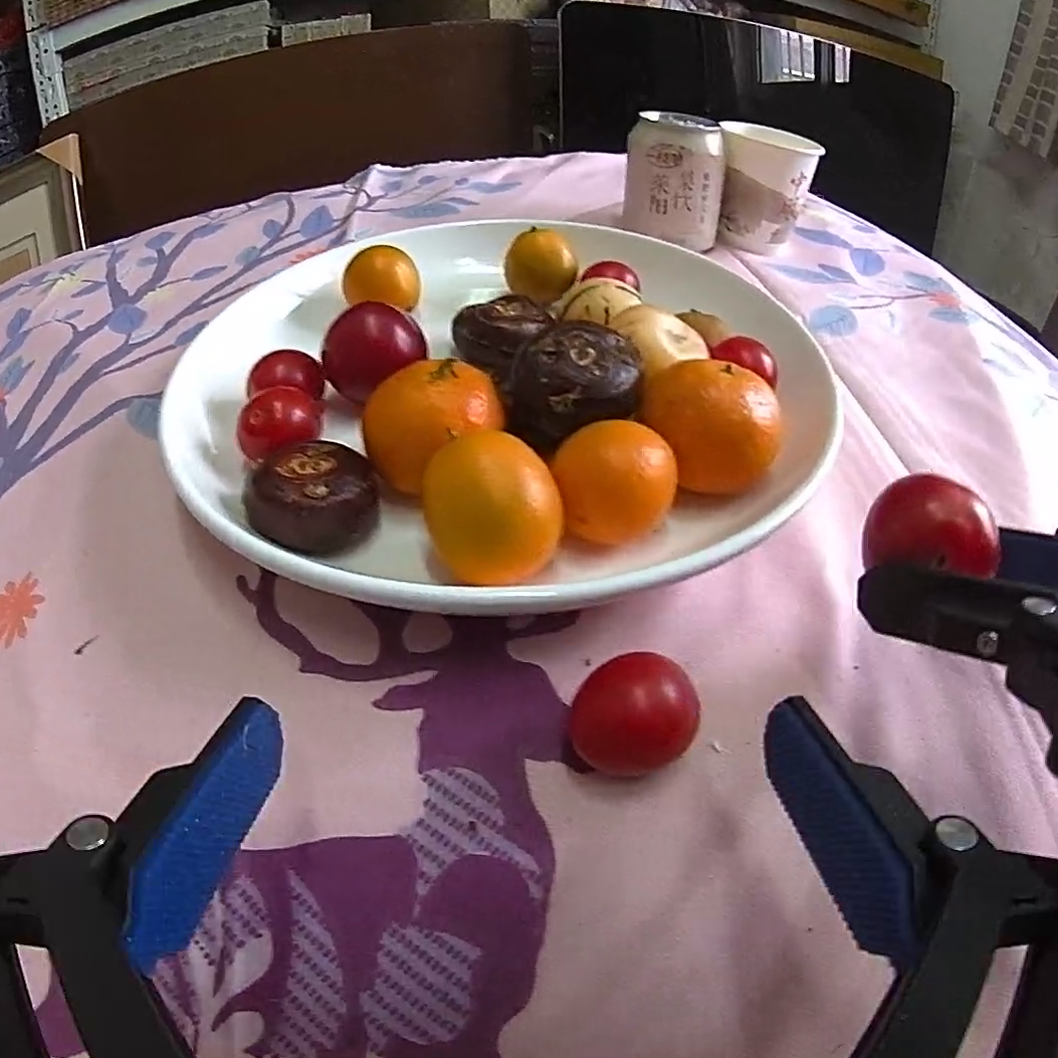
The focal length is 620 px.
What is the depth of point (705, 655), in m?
0.168
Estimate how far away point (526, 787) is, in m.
0.143
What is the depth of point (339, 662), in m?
0.165
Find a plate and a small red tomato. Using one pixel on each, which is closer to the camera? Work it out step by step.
Plate: pixel (818, 418), depth ≈ 19.4 cm
Small red tomato: pixel (634, 714), depth ≈ 13.3 cm
Comparison: 13.3 < 19.4
Closer: small red tomato
